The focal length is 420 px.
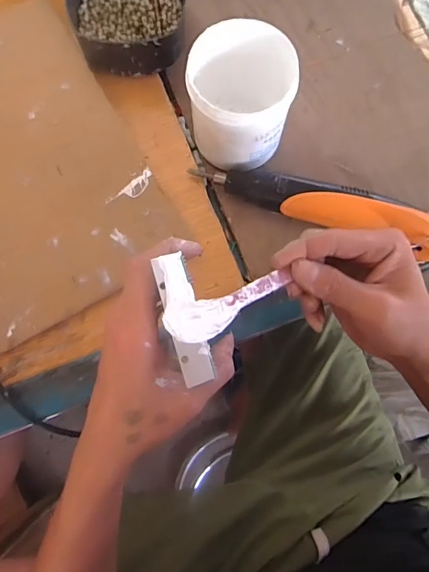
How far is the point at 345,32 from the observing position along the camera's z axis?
1.585 feet

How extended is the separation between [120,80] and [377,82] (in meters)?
0.289

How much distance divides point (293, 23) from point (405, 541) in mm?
597

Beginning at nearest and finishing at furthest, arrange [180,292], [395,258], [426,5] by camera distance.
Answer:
[180,292] < [395,258] < [426,5]

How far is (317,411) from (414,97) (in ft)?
1.309

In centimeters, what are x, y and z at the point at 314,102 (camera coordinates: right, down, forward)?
(11.3, -20.8, 47.1)

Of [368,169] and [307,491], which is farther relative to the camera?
[307,491]

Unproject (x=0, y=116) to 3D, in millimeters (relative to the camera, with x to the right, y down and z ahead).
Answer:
(-223, -176, 433)

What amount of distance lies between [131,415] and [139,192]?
0.236 m

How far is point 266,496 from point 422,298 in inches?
13.40

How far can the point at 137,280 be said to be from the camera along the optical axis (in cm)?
25.4

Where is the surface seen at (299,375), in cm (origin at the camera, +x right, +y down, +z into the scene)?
(12.0, 12.7, 59.1)

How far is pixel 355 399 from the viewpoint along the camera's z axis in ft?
1.842

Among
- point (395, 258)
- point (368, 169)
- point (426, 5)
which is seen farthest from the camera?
point (426, 5)

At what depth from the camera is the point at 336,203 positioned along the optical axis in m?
0.398

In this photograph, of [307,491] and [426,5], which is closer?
[307,491]

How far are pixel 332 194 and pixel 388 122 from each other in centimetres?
14.1

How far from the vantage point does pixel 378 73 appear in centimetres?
47.8

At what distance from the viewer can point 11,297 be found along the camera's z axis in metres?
0.401

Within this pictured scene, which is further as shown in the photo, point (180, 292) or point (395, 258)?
point (395, 258)

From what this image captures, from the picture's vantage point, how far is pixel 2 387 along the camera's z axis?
376 mm

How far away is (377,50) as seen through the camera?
0.481m

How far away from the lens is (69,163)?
0.424 meters
